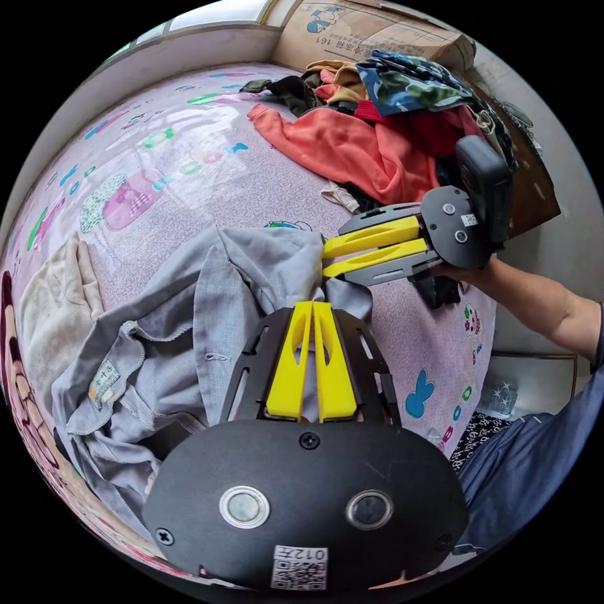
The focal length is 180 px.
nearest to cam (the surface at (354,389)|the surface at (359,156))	surface at (354,389)
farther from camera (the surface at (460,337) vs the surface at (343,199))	surface at (460,337)
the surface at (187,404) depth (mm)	154
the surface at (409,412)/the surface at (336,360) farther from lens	surface at (409,412)
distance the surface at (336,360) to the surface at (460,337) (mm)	491
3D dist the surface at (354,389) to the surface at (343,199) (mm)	335
